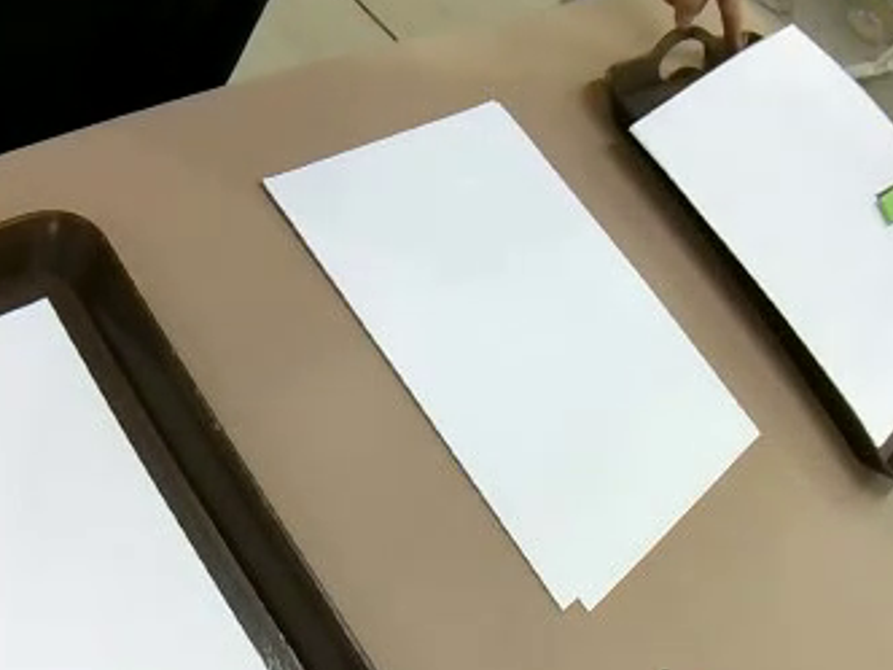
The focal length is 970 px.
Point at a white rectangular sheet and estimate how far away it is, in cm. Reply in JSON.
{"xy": [593, 423], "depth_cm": 57.2}
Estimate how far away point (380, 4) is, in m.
2.088
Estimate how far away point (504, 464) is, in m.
0.534
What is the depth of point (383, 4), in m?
2.088
